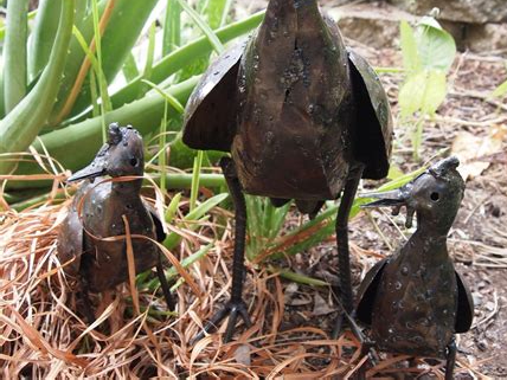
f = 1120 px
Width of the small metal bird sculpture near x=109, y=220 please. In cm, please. 7.9 cm
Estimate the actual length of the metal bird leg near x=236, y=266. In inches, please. 6.4 in
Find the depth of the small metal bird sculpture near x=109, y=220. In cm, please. 91.9 cm
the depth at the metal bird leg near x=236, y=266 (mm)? 989 mm
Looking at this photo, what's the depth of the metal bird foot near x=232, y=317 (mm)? 993 mm
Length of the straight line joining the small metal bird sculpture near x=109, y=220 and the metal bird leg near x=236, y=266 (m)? 0.133 m
